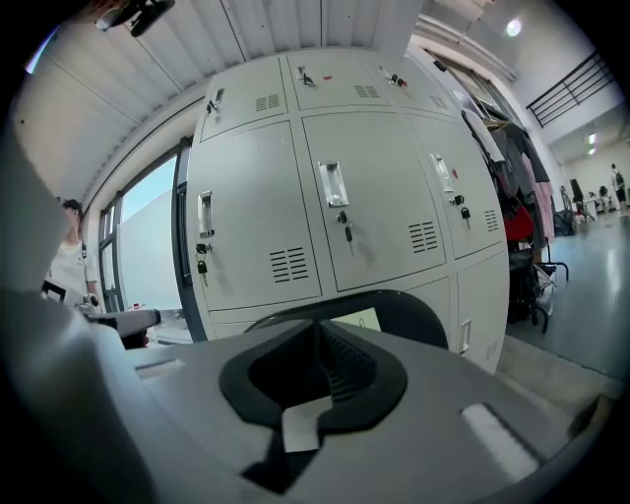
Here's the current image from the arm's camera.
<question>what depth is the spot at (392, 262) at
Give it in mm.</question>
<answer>273 mm</answer>
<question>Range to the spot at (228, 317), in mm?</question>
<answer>270 mm</answer>
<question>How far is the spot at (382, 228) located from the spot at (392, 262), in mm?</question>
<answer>69 mm</answer>
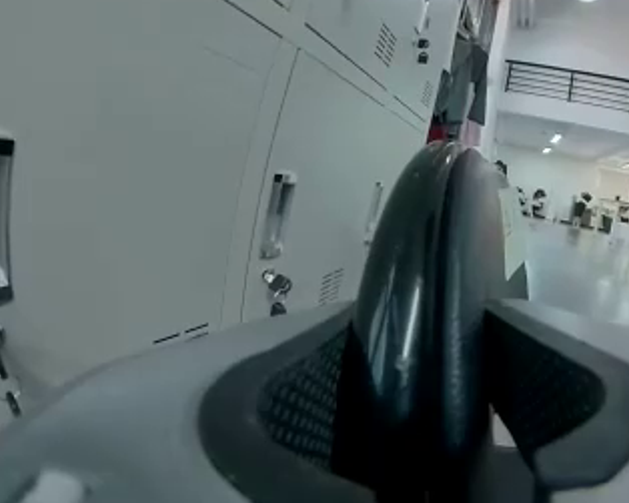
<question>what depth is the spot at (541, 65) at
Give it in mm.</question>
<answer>4091 mm</answer>
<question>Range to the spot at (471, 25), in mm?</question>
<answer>2830 mm</answer>
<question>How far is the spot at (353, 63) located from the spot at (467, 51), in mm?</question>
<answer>1362 mm</answer>
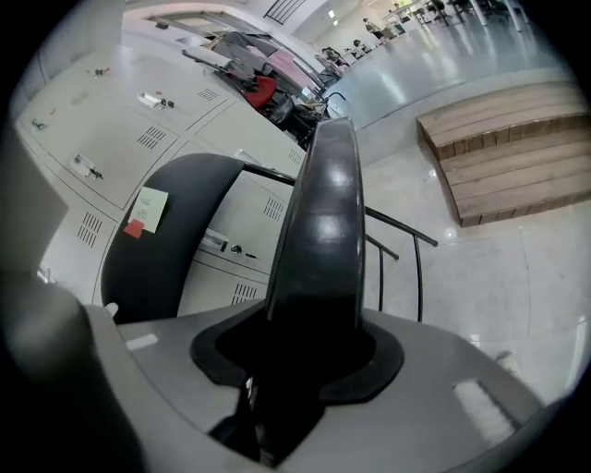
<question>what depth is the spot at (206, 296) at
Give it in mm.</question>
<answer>290 mm</answer>
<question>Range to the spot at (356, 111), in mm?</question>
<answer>851 mm</answer>
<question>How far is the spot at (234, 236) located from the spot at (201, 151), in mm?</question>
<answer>270 mm</answer>
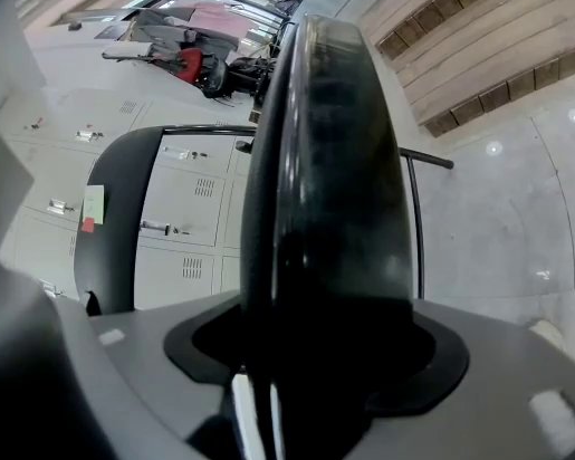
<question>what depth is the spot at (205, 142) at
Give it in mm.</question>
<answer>602 mm</answer>
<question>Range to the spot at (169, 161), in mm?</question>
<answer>539 mm</answer>
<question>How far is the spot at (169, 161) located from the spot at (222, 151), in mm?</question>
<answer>210 mm</answer>
